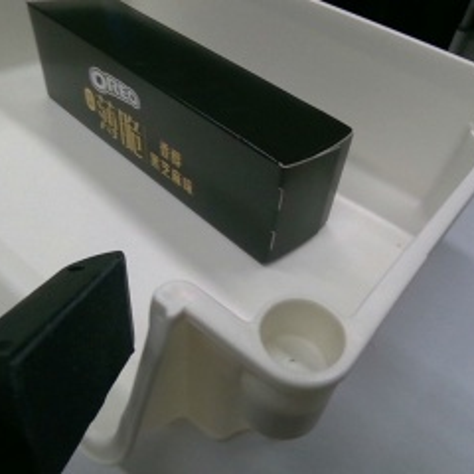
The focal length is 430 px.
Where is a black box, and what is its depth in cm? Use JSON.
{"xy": [194, 109], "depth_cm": 17.6}
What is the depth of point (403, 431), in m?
0.156
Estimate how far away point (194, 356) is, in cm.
9.4
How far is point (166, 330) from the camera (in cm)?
7.9
